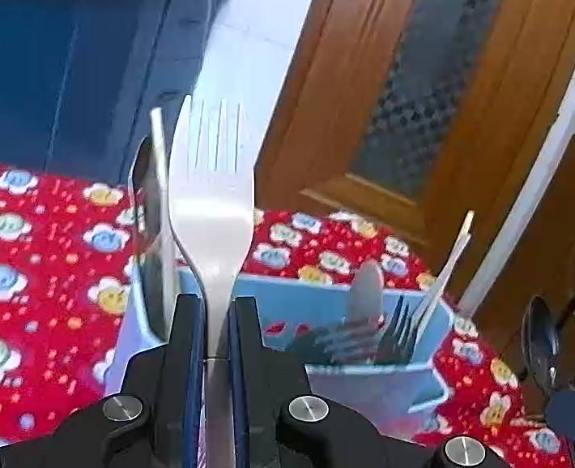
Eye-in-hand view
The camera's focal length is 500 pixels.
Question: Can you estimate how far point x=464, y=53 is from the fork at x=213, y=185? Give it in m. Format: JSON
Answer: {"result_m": 1.50}

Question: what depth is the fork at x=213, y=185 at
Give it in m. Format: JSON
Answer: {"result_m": 0.14}

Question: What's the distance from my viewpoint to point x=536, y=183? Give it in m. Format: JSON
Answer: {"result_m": 1.48}

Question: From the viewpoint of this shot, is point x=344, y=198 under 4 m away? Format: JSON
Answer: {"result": true}

